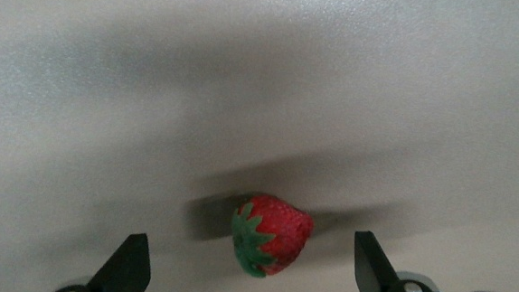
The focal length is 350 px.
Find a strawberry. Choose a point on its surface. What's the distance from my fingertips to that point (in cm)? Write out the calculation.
Where the fingertips would meet: pixel (252, 238), depth ≈ 16.4 cm
Strawberry: pixel (271, 231), depth ≈ 13.9 cm
Ahead = object depth - fingertip depth = 13.9 - 16.4 = -2.5 cm
Right of the fingertips ≈ 0.9 cm
Down from the fingertips ≈ -1.1 cm
Distance = sqrt(ahead^2 + right^2 + down^2) = sqrt((-2.5)^2 + 0.9^2 + (-1.1)^2) = 2.9 cm
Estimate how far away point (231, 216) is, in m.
0.164
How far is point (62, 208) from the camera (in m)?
0.163
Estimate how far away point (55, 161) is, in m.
0.157
